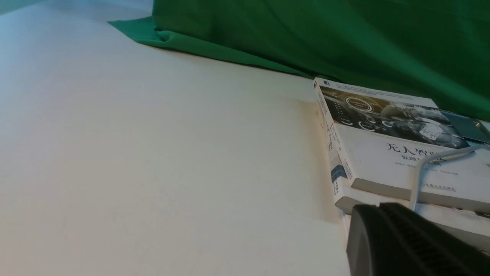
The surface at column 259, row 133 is 0 cm above the table.
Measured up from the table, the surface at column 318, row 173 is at 0 cm.
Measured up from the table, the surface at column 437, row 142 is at 3 cm.
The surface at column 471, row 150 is 3 cm above the table.
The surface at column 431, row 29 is 12 cm above the table.
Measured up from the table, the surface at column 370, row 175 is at 3 cm.
